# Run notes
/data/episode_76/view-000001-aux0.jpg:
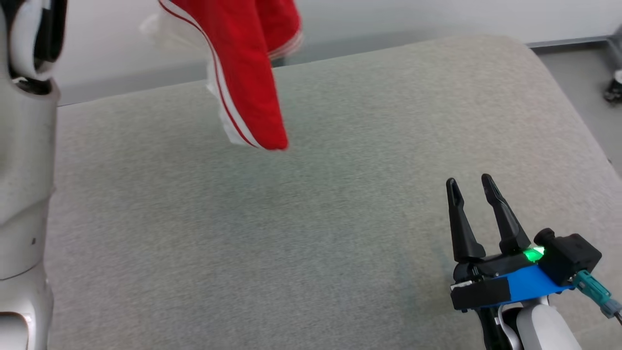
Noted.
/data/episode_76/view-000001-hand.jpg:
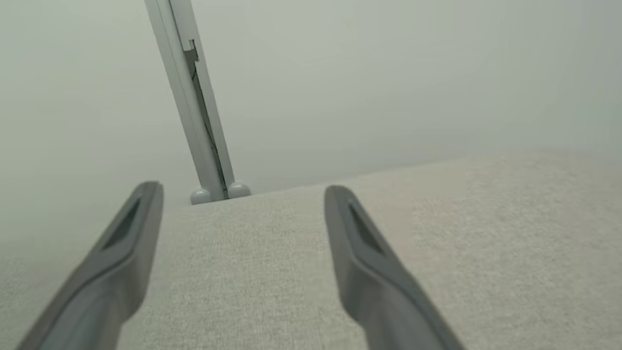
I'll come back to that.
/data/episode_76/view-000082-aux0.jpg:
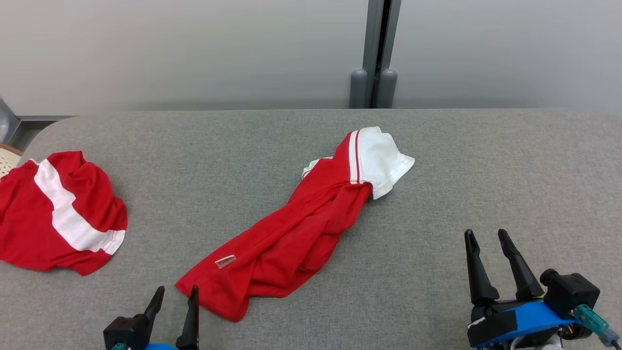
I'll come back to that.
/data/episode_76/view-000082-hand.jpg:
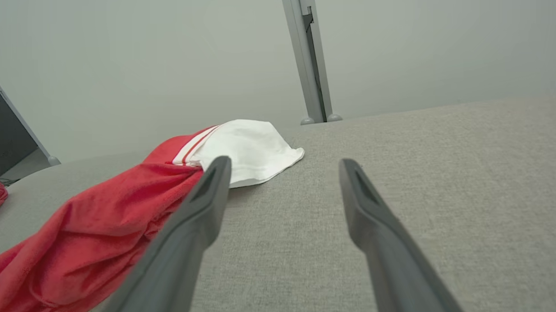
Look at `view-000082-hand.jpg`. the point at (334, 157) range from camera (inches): 12.1
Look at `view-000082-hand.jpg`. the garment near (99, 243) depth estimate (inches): 8.4
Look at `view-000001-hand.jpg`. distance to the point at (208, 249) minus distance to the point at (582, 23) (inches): -12.7
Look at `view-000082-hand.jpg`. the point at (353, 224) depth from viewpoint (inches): 3.3
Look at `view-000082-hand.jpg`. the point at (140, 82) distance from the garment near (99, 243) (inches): 26.0
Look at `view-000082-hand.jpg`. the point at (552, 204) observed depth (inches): 7.3
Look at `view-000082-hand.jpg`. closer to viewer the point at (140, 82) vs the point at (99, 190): point at (99, 190)
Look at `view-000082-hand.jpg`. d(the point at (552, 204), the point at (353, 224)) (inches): 8.0
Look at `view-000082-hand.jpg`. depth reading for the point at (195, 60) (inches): 27.4
